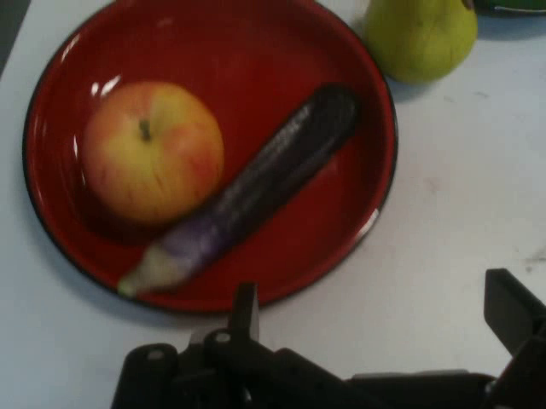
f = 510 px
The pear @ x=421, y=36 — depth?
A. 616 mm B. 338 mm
B
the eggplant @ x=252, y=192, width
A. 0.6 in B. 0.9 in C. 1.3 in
C
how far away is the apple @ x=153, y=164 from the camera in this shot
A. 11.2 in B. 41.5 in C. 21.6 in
A
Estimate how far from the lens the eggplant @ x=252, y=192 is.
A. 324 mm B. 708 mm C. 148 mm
A
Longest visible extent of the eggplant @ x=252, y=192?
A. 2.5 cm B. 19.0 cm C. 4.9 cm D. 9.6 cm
B
